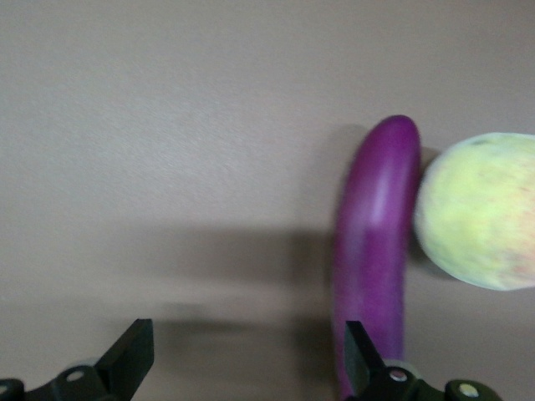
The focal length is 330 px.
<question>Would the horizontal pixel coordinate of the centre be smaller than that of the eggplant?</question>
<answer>yes</answer>
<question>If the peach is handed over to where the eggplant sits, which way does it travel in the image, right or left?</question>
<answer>left</answer>
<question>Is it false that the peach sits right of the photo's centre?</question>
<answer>no</answer>
